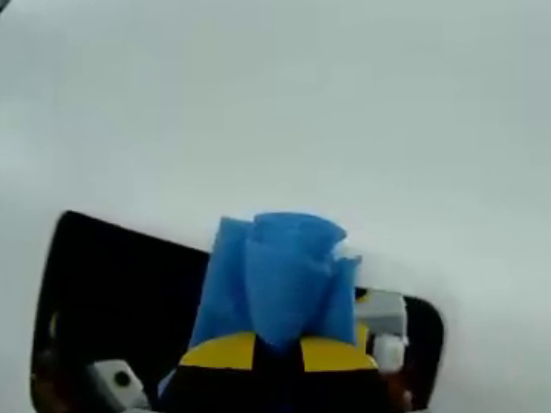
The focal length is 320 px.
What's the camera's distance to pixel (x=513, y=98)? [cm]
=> 13.4 centimeters
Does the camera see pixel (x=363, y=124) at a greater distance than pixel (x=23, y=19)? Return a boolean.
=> False
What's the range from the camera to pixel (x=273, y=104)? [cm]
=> 16.6 centimeters
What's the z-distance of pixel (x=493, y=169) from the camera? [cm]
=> 13.0 centimeters
